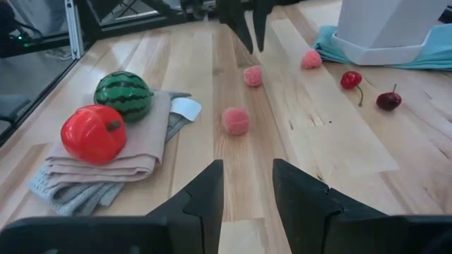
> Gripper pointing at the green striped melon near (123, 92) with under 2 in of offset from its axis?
no
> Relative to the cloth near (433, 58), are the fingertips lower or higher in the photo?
lower
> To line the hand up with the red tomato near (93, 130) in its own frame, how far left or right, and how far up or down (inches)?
5.4 in left, 0.8 in down
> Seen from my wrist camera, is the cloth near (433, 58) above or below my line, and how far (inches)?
1.5 in up
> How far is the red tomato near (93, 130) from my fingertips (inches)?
approximately 6.8 in
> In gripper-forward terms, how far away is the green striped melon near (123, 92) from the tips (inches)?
approximately 6.0 in
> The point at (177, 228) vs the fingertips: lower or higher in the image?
lower
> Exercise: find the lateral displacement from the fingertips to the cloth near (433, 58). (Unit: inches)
10.4 in right
